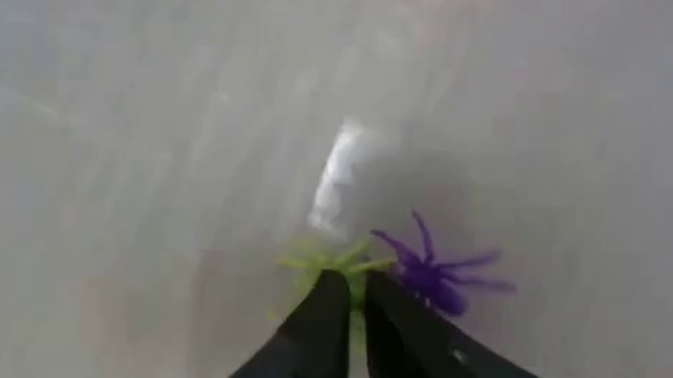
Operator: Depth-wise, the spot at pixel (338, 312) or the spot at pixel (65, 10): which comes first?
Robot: the spot at pixel (338, 312)
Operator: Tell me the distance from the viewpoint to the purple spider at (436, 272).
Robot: roughly 9.8 centimetres
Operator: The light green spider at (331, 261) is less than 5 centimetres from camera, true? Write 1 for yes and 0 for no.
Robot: 0
